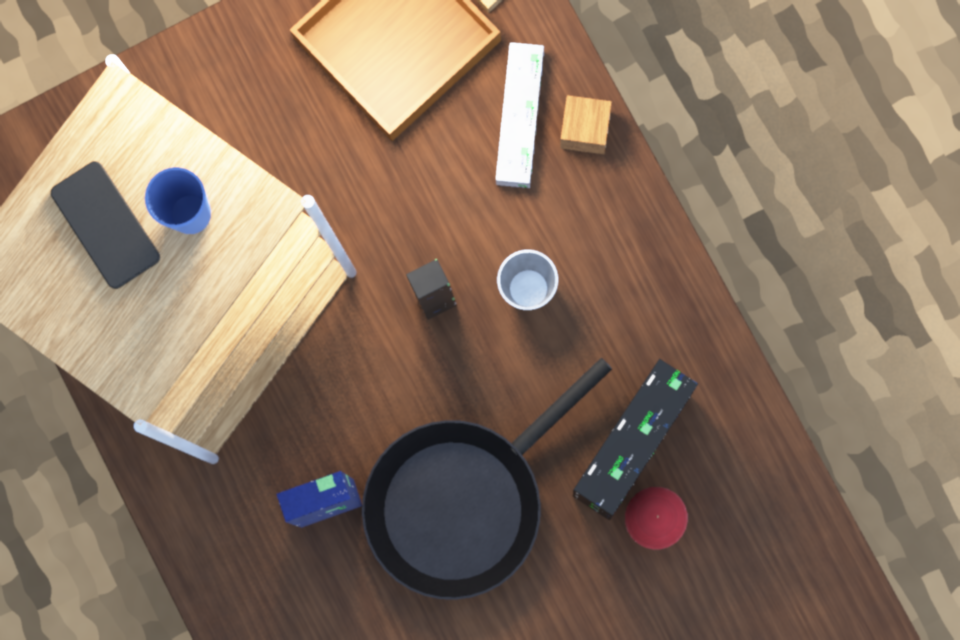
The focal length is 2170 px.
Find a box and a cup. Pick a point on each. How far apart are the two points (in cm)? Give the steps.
Box: pixel (519, 115), depth ≈ 298.4 cm
Cup: pixel (527, 279), depth ≈ 298.5 cm
Gap across the image ≈ 22.6 cm
Depth gap = 298.5 - 298.4 = 0.1 cm
Distance = √(gap across the image² + depth gap²) = √(22.6² + 0.1²) = 22.6 cm
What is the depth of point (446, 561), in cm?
293.7
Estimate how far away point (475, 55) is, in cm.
299.0
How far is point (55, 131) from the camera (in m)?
3.042
